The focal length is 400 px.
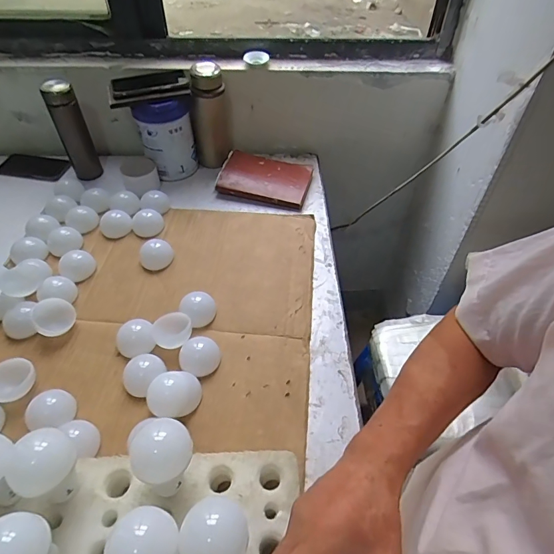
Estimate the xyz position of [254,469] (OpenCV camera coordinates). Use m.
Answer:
(-0.027, 0.235, 0.511)

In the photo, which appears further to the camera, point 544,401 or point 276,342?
point 276,342

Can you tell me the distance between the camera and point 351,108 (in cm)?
97.7

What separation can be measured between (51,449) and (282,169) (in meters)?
0.738

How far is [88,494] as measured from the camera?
0.491 metres

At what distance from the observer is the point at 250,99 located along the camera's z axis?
3.161 ft

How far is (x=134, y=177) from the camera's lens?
0.928 meters

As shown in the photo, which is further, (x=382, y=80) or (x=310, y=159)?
(x=310, y=159)

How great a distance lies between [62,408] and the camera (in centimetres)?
61.1

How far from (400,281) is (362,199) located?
0.330 m

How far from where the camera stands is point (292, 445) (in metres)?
0.600

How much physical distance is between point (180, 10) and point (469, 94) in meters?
0.876

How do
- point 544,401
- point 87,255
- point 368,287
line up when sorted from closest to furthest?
1. point 544,401
2. point 87,255
3. point 368,287

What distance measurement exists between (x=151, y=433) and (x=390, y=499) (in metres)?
0.263

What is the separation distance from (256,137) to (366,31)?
1.424 ft

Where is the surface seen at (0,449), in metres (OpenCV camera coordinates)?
(-0.298, 0.186, 0.454)

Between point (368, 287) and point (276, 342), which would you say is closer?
point (276, 342)

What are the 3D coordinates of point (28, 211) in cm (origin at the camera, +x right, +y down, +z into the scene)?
(-56.2, -15.0, 91.6)

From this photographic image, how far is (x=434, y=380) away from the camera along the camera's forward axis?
392 millimetres

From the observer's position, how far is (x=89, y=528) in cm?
47.1

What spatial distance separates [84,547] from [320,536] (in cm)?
31.0

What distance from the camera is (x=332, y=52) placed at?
909 mm

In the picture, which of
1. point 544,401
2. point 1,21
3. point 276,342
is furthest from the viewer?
point 1,21
